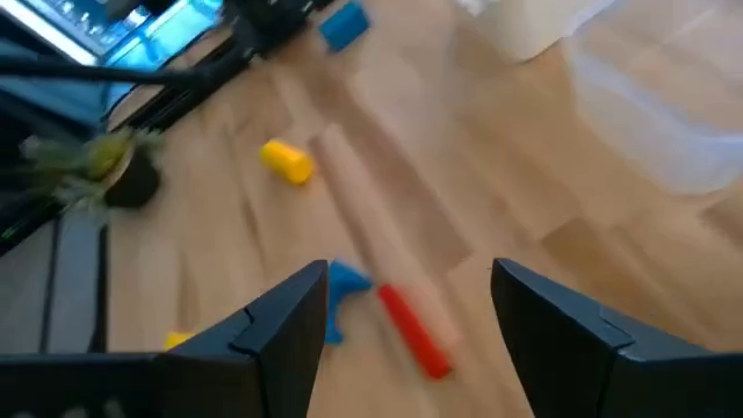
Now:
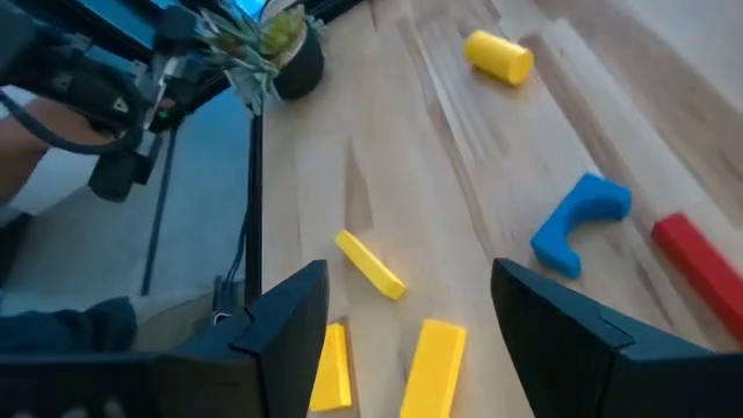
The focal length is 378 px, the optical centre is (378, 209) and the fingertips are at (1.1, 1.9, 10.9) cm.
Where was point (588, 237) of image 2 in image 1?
[350, 307]
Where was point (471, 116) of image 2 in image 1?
[272, 213]
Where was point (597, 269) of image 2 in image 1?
[355, 334]
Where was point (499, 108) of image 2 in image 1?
[292, 204]
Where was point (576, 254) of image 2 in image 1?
[341, 324]
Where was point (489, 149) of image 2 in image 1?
[284, 240]
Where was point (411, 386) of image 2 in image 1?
out of view
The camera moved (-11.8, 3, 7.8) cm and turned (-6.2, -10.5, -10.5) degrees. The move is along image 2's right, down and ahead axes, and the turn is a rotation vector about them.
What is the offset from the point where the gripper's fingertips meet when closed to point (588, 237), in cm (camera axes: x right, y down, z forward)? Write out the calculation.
Match in image 1: (350, 307)
Lens distortion: small
Corrected for the turn = (350, 307) rotated by (6.2, 10.5, 10.5) degrees = (406, 264)
Parallax in x = 406 − 588 = -182 px
Pixels from centre = 406 − 378 = 28 px
Depth = (focal length × move right − pixels from centre × move ahead) ÷ parallax = (378 × (-11.8) − 28 × 7.8) ÷ (-182) = (-4460.4 − 218.4) ÷ (-182) = -4678.8 ÷ (-182) = 25.7 cm
Right of the camera = (x − centre x) × depth ÷ focal length = (588 − 378) × 25.7 ÷ 378 = 14.3 cm
Down from the camera = (y − centre y) × depth ÷ focal length = (237 − 209) × 25.7 ÷ 378 = 1.9 cm
From the fingertips = (right, down, depth) − fingertips = (14.3, 1.9, 25.7) − (1.1, 1.9, 10.9) = (13.2, 0.0, 14.8) cm
Would the fingertips close on that exact spot? no
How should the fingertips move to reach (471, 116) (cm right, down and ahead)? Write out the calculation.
Match in image 1: (272, 213)
Lens distortion: small
Corrected for the turn = (272, 213) rotated by (6.2, 10.5, 10.5) degrees = (348, 160)
Parallax in x = 348 − 471 = -123 px
Pixels from centre = 348 − 378 = -30 px
Depth = (focal length × move right − pixels from centre × move ahead) ÷ parallax = (378 × (-11.8) − (-30) × 7.8) ÷ (-123) = (-4460.4 − (-234)) ÷ (-123) = -4226.4 ÷ (-123) = 34.4 cm
Right of the camera = (x − centre x) × depth ÷ focal length = (471 − 378) × 34.4 ÷ 378 = 8.5 cm
Down from the camera = (y − centre y) × depth ÷ focal length = (116 − 209) × 34.4 ÷ 378 = -8.5 cm
From the fingertips = (right, down, depth) − fingertips = (8.5, -8.5, 34.4) − (1.1, 1.9, 10.9) = (7.4, -10.4, 23.5) cm
Would the fingertips close on that exact spot? no
